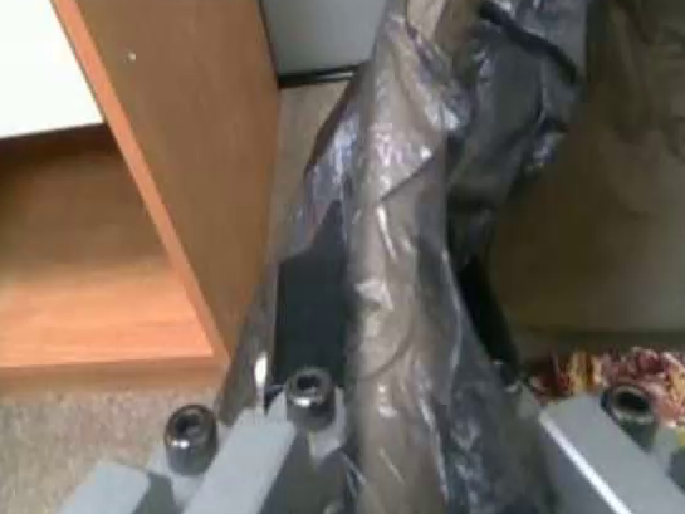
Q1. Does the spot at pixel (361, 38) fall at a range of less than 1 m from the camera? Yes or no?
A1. yes

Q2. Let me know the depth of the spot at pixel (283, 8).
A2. 0.662 m

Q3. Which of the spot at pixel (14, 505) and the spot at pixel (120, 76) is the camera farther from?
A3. the spot at pixel (14, 505)

